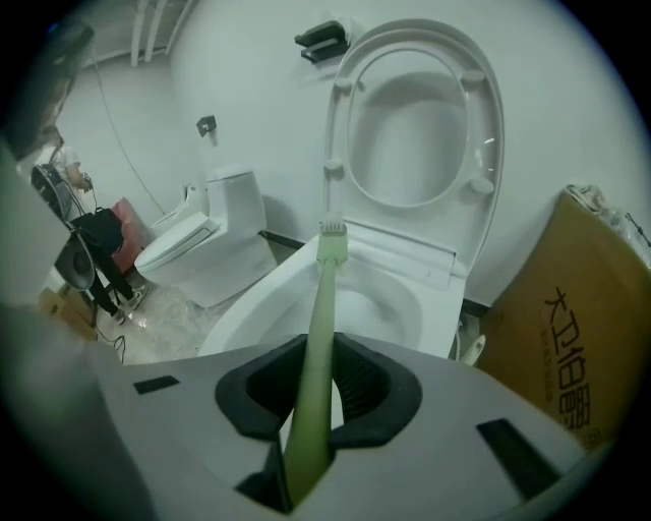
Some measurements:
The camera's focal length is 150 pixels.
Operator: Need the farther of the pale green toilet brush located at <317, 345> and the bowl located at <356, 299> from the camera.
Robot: the bowl
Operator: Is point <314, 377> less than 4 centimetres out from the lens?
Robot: no
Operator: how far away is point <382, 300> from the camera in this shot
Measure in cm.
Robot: 34.9 centimetres
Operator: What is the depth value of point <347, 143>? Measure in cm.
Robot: 30.5 centimetres
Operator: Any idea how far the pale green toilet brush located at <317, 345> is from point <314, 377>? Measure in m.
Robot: 0.021 metres
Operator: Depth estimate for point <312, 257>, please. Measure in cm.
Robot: 36.5 centimetres
